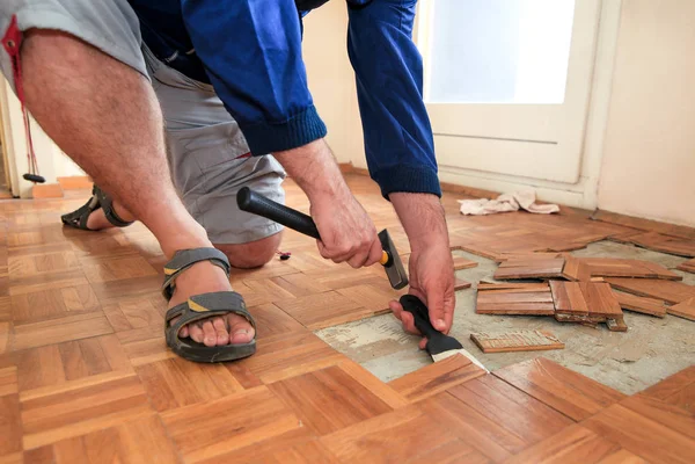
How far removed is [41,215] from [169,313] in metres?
1.23

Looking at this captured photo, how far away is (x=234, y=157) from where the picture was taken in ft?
3.69

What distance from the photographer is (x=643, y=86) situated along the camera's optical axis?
1.46 meters

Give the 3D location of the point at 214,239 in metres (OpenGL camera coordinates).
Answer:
(-0.29, -0.02, -1.12)

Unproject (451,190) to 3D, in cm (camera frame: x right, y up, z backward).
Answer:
(44, 17, -215)

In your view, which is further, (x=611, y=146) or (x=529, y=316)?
(x=611, y=146)

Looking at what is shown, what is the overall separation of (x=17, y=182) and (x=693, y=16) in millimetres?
2257

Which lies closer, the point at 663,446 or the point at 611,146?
the point at 663,446

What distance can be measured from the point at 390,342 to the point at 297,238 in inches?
26.6

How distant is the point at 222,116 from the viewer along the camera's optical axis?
3.69 feet

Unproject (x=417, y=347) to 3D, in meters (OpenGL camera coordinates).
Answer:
(0.10, -0.17, -0.74)

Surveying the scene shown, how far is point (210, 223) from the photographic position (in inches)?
44.6

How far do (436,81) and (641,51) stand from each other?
914 mm

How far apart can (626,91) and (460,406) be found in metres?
1.30

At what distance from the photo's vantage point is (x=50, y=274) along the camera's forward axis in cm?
106

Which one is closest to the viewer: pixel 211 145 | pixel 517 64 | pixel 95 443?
pixel 95 443

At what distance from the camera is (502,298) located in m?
0.90

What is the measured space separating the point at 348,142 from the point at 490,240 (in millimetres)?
1588

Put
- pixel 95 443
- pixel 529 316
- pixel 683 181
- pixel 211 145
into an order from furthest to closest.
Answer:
1. pixel 683 181
2. pixel 211 145
3. pixel 529 316
4. pixel 95 443

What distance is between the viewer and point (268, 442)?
0.51m

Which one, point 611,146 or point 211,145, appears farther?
point 611,146

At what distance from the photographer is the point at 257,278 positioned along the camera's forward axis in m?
1.05

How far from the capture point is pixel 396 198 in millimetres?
862
